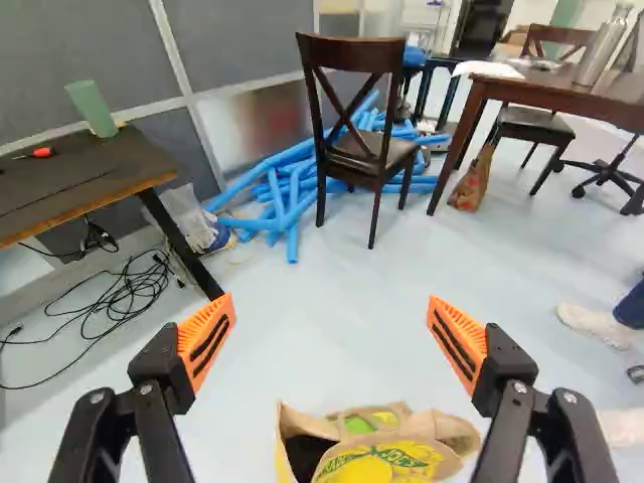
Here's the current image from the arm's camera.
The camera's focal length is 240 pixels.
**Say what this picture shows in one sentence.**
It shows a room with dark wooden furniture, a pile of blue tubes on a pale floor, and a paper bag between two orange-tipped gripper fingers.

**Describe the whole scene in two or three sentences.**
Two black gripper fingers with orange pads reach into view above a pale floor, with an open brown paper bag between them. Behind them, a dark wooden chair stands in front of a heap of long blue tubes, with a desk and tangled black cables to the left. A wooden table with more chairs is at the upper right, and part of a person's feet can be seen at the right edge.

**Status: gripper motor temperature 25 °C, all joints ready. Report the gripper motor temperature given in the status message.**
The gripper motor temperature is 25 °C.

**What's the range from the camera to the spot at pixel x=418, y=115? Tell me briefly.**
Depth: 2.32 m.

**is the bag at x=387, y=457 closer than 0.3 m to the camera**
no

**The spot at pixel x=580, y=232 — depth? Tell me briefly.**
Roughly 1.44 m from the viewpoint.

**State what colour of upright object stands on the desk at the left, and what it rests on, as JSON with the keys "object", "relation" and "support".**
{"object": "green upright object", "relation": "on", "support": "desk at the left"}

